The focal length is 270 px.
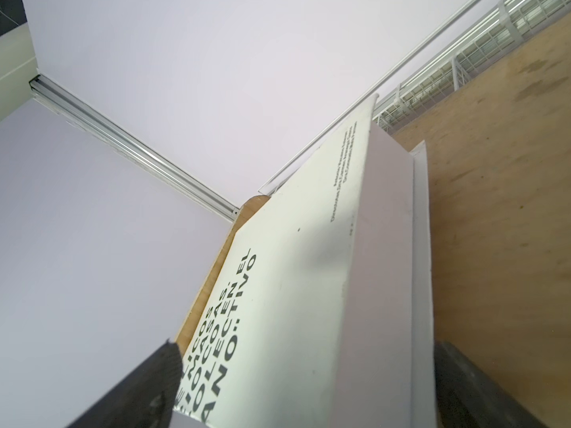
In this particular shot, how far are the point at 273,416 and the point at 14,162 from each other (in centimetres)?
79.2

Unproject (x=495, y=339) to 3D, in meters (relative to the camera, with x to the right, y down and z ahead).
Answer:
(0.076, 0.042, 0.092)

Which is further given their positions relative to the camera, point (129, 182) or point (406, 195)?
point (129, 182)

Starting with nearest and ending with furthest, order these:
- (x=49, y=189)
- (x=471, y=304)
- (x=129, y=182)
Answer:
(x=471, y=304) < (x=49, y=189) < (x=129, y=182)

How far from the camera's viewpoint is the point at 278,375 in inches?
3.77

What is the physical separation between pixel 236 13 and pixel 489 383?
0.439 m

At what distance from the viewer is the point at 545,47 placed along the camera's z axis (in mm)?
139

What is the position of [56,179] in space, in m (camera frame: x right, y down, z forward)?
(-0.512, -0.074, 0.641)

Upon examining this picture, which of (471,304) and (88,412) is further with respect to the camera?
(471,304)

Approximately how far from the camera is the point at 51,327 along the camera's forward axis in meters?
0.572

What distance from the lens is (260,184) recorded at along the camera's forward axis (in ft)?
2.207

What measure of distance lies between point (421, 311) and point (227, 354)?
0.101m

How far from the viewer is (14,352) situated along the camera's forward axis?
1.767 ft

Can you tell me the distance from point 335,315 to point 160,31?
515 mm

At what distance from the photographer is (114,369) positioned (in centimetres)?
60.1

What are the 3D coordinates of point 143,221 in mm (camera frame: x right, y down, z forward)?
(-355, 16, 708)

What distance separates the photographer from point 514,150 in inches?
4.85

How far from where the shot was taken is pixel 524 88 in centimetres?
13.7

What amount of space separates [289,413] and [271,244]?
3.78 inches

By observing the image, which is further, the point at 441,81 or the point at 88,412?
the point at 441,81

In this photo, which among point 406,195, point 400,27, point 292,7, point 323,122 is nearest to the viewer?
point 406,195

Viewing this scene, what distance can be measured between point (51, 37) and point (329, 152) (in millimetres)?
681

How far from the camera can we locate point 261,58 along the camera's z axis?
404mm
